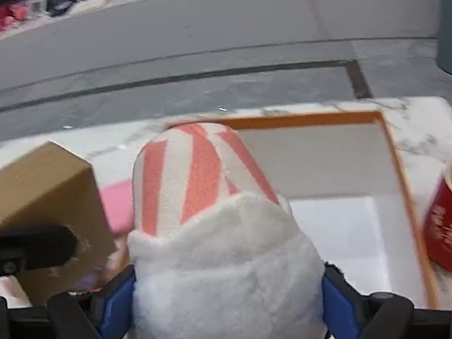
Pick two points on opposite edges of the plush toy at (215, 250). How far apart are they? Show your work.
Physical size ≈ 5.7 cm
Endpoints: (129, 254), (314, 246)
Size in pixels = √((314 − 129)² + (254 − 246)²) = 185 px
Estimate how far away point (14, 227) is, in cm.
14.6
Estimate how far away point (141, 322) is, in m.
0.108
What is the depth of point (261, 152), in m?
0.396
